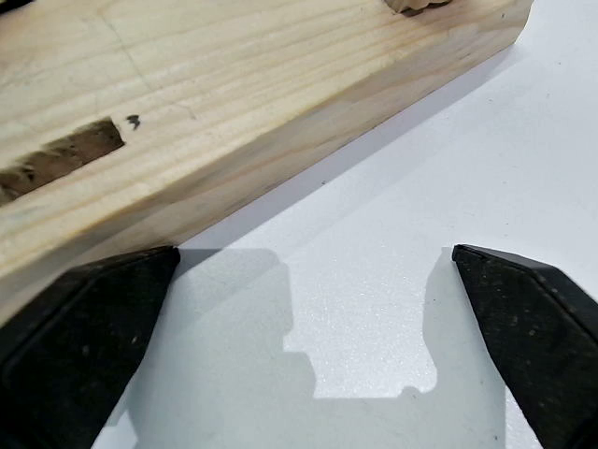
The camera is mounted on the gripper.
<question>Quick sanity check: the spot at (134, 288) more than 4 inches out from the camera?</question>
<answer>Nope.</answer>
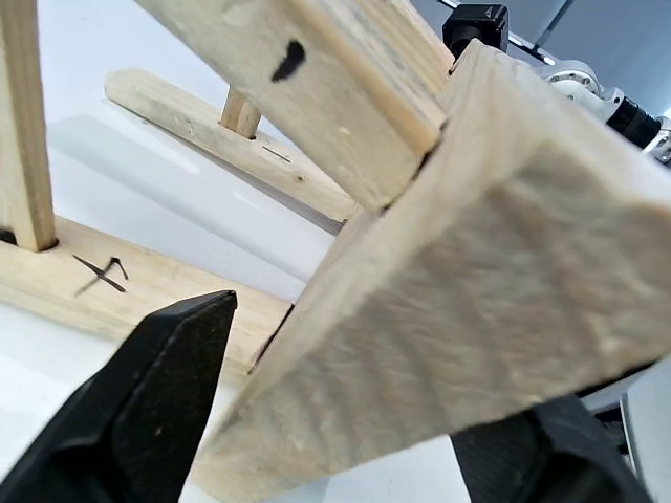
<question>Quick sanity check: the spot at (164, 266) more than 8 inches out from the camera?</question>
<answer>Nope.</answer>
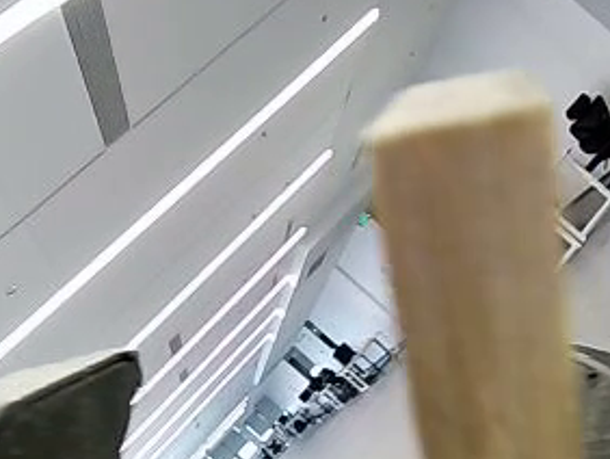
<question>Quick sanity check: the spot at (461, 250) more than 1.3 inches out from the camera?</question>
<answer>Yep.</answer>
